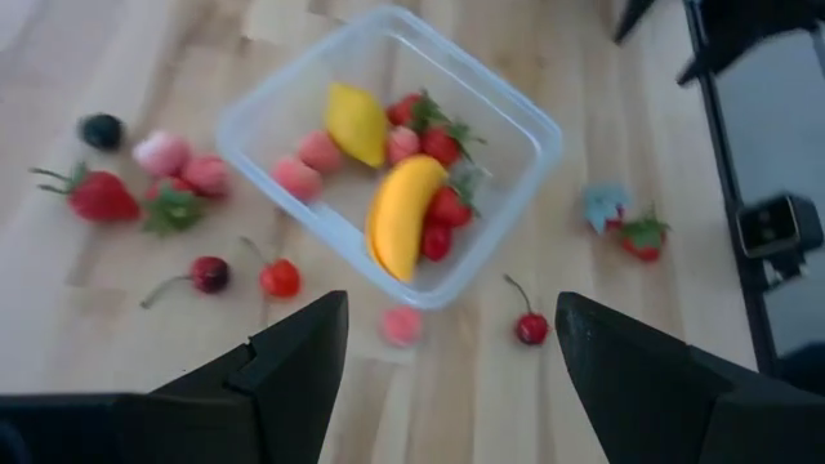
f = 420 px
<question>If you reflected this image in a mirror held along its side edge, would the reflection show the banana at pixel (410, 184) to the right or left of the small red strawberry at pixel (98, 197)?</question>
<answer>left</answer>
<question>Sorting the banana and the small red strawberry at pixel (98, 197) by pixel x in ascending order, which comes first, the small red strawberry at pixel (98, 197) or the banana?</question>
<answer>the small red strawberry</answer>
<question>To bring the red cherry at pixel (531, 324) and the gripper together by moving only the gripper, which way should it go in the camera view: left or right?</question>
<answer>right</answer>
